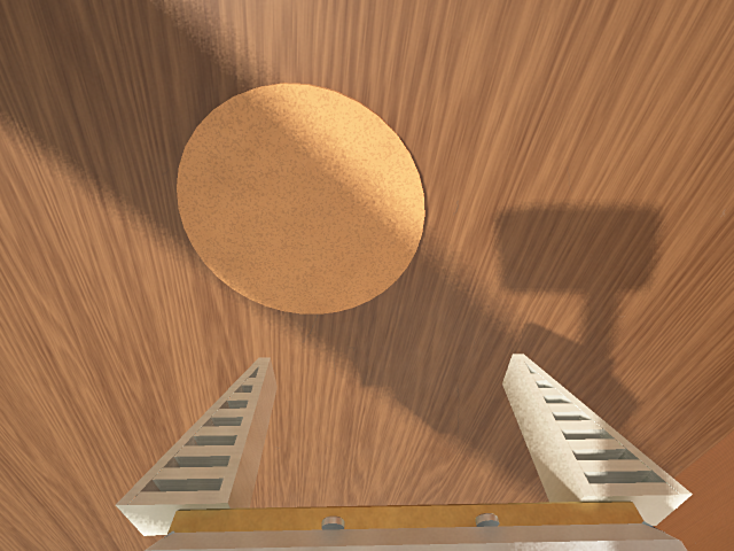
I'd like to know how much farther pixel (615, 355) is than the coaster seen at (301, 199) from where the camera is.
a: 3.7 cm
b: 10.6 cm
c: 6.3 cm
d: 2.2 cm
c: 6.3 cm
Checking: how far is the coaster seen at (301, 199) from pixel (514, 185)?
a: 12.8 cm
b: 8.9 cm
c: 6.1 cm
b: 8.9 cm
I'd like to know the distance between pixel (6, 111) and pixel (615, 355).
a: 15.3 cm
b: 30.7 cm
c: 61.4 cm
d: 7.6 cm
b: 30.7 cm
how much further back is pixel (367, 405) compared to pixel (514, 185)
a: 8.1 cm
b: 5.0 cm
a: 8.1 cm
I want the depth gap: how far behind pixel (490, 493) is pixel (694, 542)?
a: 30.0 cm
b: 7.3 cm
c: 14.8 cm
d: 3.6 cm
c: 14.8 cm
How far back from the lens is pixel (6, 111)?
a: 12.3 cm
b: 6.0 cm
a: 12.3 cm
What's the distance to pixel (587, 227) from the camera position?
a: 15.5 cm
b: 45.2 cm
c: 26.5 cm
a: 15.5 cm
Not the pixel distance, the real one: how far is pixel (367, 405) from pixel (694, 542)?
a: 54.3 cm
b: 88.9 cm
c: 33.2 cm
a: 54.3 cm
